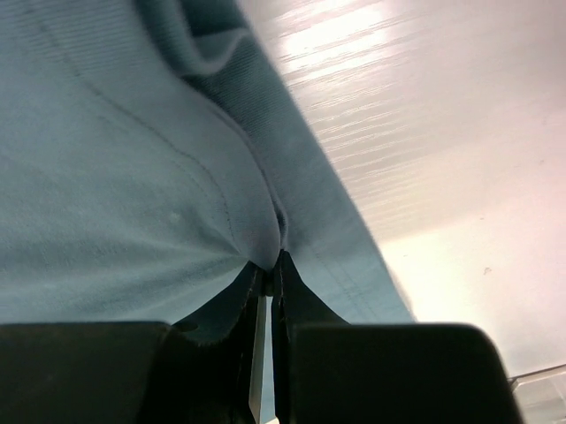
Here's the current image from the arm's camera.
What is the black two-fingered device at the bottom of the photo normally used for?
Gripping and picking things up

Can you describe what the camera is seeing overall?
A dark two-fingered gripper is at the bottom of the view, with its tips together at a fold of blue-grey fabric. The fabric has a line of stitching and lies over a pale, shiny surface.

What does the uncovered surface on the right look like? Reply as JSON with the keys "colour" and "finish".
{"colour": "off-white", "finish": "shiny"}

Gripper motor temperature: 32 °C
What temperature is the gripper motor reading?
32 °C

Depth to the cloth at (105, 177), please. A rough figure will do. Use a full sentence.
The camera sees the cloth at (105, 177) at a depth of 0.11 m.

